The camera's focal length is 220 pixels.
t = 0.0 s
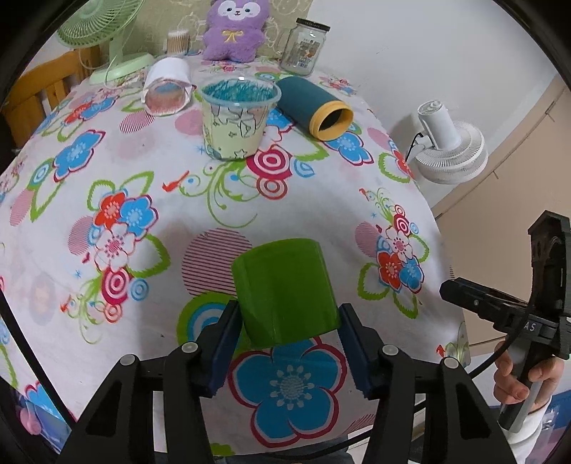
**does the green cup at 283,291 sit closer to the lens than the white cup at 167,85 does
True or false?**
True

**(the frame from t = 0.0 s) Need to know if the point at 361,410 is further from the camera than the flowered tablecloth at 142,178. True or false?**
False

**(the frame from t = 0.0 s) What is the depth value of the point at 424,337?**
~0.178 meters

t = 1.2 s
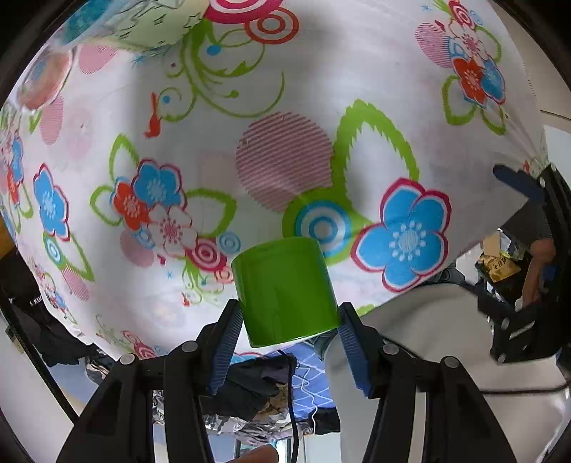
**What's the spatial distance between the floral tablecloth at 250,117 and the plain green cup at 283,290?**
~0.095 meters

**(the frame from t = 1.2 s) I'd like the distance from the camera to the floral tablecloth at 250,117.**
~0.107 meters

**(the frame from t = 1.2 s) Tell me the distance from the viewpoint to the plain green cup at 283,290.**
~0.095 meters

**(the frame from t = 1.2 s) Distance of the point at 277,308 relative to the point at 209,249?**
~0.082 meters

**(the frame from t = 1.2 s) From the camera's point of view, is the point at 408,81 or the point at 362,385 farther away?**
The point at 408,81

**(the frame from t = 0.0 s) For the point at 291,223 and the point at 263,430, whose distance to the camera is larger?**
The point at 291,223

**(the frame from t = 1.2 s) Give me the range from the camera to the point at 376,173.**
~0.123 meters

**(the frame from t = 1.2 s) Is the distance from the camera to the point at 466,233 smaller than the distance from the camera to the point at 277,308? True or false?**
False

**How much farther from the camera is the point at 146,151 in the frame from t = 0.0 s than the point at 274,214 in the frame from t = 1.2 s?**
0.047 meters

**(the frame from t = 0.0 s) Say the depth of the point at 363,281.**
~0.187 meters

